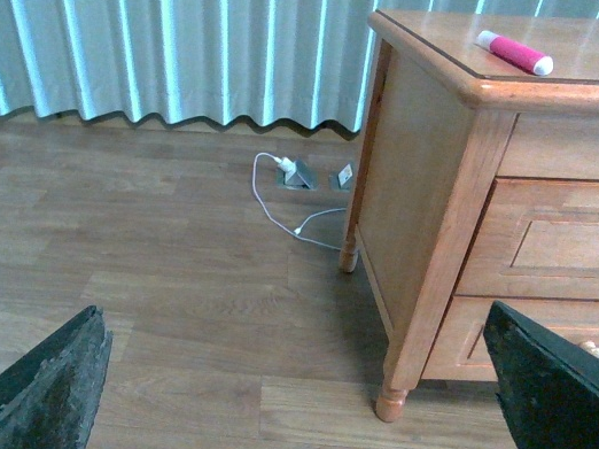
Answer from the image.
Q: Would you say the top drawer located at (564,146) is less than 900 millimetres from the gripper's fingertips?
A: yes
